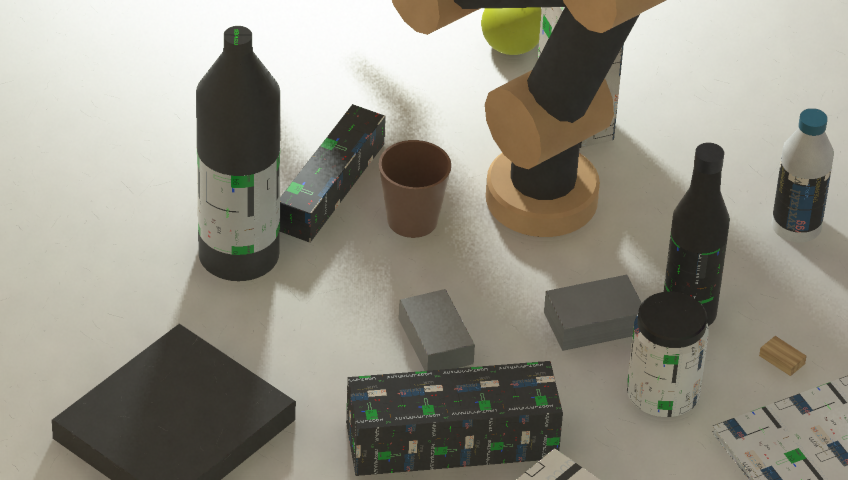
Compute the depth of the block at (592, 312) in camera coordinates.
3.49 m.

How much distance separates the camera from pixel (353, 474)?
3.36 m.

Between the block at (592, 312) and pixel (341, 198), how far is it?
0.33 m.

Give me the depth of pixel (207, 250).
3.54 m.

